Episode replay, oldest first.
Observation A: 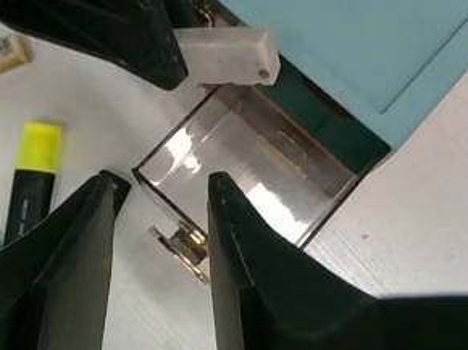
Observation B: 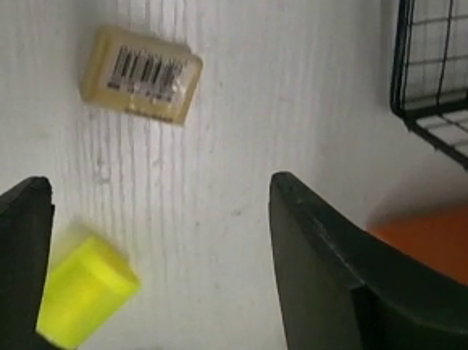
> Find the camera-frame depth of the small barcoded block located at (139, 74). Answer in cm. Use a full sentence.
The distance between the lens and the small barcoded block located at (139, 74) is 19.0 cm.
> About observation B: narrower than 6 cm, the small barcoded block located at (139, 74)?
Yes
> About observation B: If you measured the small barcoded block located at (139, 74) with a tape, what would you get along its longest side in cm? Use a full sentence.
The longest visible dimension of the small barcoded block located at (139, 74) is 3.4 cm.
